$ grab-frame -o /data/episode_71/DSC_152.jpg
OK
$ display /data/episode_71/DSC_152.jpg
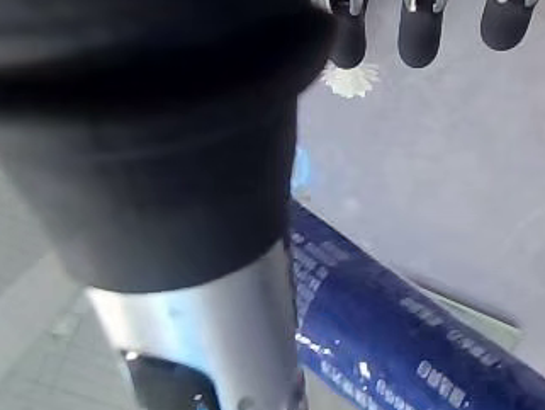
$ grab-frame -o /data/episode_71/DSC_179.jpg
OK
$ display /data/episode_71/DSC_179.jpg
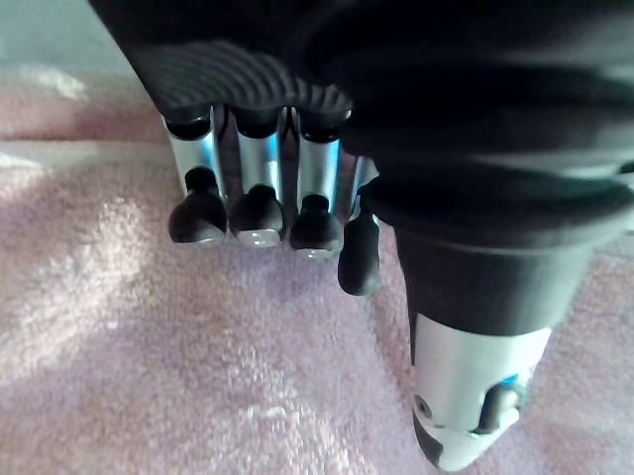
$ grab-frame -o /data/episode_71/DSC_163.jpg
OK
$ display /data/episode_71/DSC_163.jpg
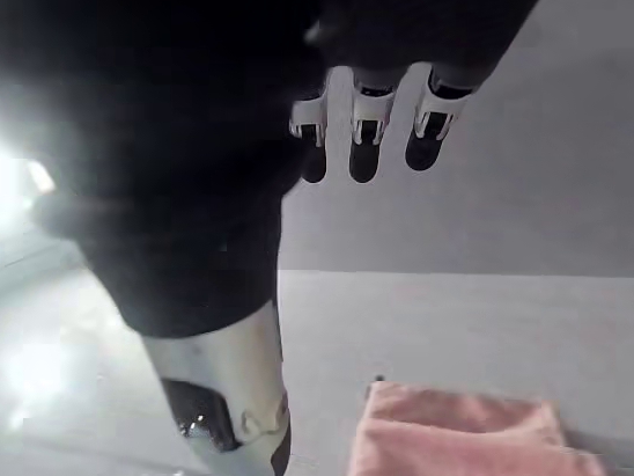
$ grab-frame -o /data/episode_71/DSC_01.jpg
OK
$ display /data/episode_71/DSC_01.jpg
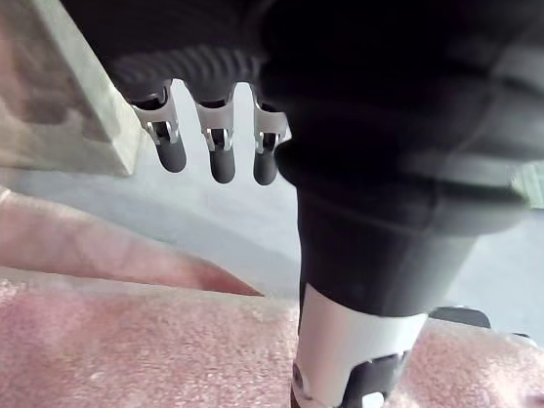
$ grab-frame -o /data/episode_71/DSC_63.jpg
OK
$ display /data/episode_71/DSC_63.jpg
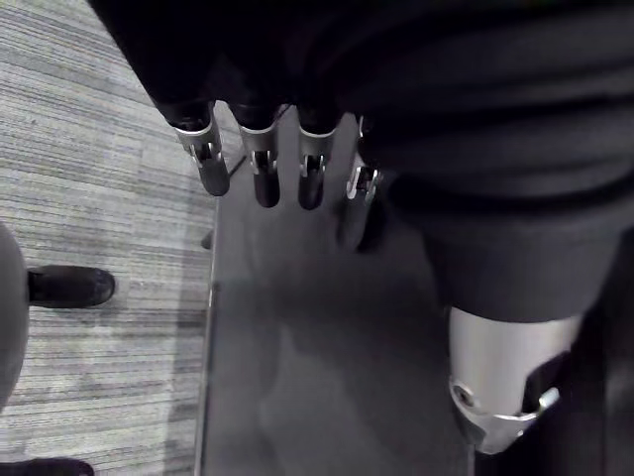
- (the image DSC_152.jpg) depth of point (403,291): 5 inches
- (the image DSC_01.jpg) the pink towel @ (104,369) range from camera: 5 inches
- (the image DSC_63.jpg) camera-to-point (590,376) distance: 3 inches
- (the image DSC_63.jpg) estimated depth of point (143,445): 21 inches
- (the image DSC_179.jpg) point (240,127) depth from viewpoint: 4 inches
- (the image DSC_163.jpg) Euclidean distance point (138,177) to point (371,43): 2 inches
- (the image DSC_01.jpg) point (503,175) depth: 2 inches
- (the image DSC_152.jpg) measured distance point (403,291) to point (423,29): 4 inches
